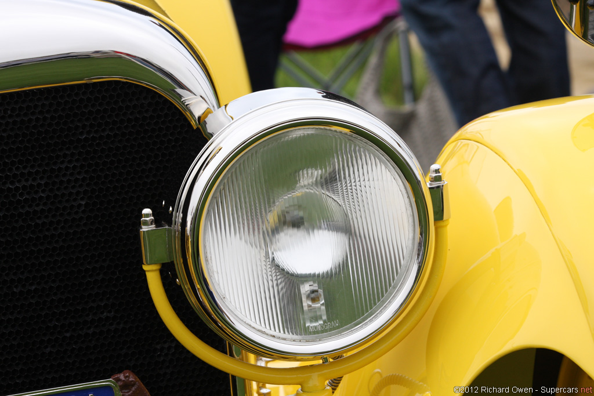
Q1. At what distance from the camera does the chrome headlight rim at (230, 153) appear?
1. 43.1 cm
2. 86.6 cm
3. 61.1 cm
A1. 2.

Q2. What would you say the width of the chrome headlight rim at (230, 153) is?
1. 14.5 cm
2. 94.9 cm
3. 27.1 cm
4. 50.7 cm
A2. 3.

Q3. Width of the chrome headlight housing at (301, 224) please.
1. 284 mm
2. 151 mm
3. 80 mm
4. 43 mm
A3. 1.

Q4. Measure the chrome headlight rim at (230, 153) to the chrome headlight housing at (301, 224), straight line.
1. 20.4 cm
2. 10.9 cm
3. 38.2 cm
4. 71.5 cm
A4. 2.

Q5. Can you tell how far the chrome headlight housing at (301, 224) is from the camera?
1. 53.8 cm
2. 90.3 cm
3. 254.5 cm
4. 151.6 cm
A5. 2.

